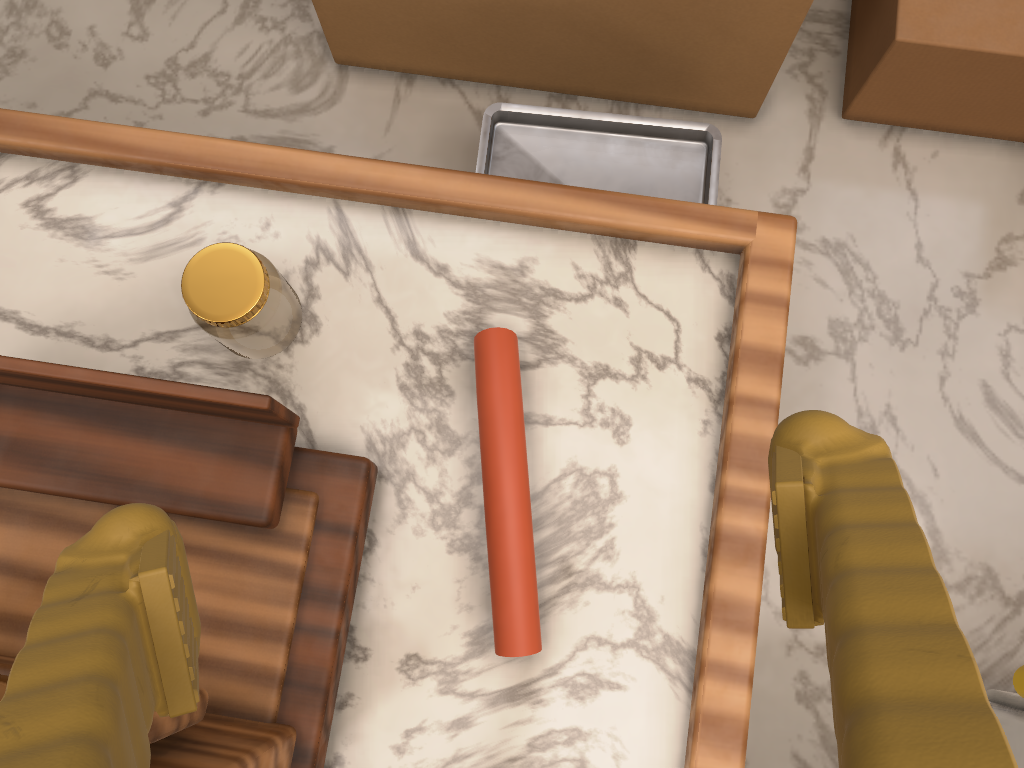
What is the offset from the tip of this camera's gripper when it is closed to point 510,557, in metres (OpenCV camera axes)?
(0.006, 0.121, 0.615)

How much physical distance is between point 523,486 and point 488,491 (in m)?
0.033

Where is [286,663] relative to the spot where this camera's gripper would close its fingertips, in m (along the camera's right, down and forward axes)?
(-0.194, 0.212, 0.597)

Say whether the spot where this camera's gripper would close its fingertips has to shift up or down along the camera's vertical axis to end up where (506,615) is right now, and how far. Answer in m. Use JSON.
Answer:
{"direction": "down", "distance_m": 0.174}

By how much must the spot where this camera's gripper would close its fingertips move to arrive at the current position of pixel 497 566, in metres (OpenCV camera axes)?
(-0.006, 0.130, 0.619)

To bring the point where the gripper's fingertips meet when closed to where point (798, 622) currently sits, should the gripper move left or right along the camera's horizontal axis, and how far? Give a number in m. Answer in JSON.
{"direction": "right", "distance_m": 0.067}

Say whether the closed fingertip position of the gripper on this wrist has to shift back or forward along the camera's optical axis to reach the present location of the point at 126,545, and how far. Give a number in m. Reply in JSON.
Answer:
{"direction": "back", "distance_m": 0.025}

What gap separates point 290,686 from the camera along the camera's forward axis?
2.717 ft

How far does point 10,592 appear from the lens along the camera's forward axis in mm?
839

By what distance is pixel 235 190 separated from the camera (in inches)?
38.77

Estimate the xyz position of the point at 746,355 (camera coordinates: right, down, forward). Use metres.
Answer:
(0.230, -0.028, 0.908)

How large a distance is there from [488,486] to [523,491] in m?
0.033

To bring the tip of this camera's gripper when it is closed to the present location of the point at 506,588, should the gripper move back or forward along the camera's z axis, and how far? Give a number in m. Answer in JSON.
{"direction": "forward", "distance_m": 0.614}

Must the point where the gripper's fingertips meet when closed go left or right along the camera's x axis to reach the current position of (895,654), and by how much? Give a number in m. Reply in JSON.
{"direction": "right", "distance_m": 0.058}

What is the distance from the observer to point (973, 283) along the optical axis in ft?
5.768

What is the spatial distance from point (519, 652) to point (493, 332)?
301mm

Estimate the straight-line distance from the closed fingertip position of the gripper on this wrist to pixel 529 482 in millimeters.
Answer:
689

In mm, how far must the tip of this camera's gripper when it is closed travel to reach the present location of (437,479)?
694

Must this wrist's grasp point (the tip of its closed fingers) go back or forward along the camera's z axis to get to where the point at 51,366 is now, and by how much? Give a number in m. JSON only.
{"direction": "forward", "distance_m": 0.509}

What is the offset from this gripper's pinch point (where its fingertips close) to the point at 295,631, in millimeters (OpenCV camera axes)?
(-188, 186, 607)
